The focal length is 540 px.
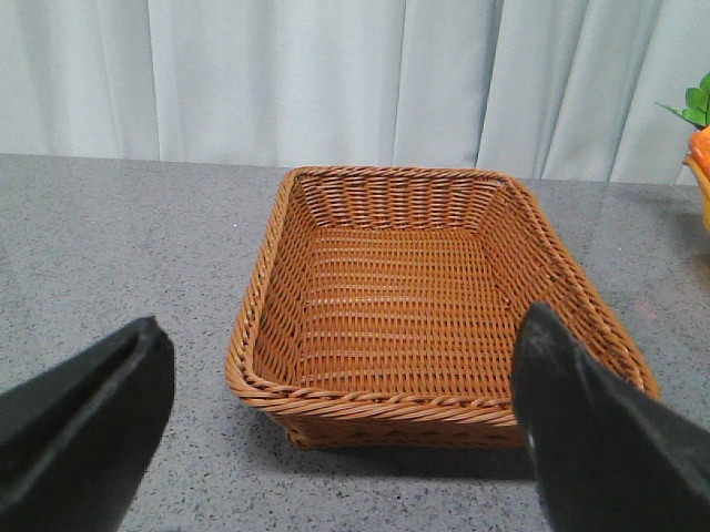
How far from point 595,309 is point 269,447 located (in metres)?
0.231

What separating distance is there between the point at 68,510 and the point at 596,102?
758 mm

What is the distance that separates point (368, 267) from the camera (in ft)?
1.666

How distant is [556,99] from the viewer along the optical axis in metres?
0.702

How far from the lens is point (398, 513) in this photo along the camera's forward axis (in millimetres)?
300

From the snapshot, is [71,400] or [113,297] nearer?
[71,400]

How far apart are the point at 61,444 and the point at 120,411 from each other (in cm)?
1.3

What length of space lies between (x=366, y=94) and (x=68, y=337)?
1.476ft

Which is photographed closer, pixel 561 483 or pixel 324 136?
pixel 561 483

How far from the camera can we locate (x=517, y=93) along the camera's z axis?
0.693 m

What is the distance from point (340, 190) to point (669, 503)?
51.0 cm

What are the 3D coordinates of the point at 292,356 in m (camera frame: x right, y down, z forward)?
(-0.045, 0.080, 0.381)

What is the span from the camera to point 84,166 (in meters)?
0.714

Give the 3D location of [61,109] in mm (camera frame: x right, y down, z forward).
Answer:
(-380, -171, 708)

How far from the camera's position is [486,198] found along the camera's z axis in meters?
0.566

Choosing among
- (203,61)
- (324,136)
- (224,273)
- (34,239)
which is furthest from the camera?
(324,136)

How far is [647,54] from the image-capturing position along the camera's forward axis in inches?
26.99

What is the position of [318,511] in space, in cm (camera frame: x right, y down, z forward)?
(-2.0, 14.7, 29.9)

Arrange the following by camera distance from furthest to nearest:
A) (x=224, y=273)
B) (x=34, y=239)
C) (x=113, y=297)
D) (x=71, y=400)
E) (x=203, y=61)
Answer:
(x=203, y=61)
(x=34, y=239)
(x=224, y=273)
(x=113, y=297)
(x=71, y=400)

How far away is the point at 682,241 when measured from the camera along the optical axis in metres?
0.615

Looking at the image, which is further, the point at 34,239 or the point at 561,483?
the point at 34,239

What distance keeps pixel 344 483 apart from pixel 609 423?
266 mm

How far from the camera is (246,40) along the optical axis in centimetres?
66.9
